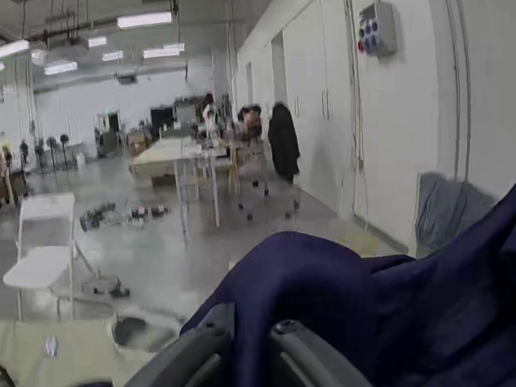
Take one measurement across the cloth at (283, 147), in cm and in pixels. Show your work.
Physical span ≈ 80.7 cm
Edge pixels: (276, 103), (290, 182)
Apparent span = √((290 − 276)² + (182 − 103)²) = 80 px
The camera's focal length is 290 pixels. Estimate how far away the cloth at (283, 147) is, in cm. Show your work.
Depth = focal length × physical span ÷ apparent span = 290 × 80.7 ÷ 80 = 292.5 cm
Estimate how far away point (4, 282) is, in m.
1.140
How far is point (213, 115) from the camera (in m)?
5.291
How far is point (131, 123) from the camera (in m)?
5.495
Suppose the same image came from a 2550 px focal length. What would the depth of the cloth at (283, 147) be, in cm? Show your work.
Depth = focal length × physical span ÷ apparent span = 2550 × 80.7 ÷ 80 = 2572.3 cm
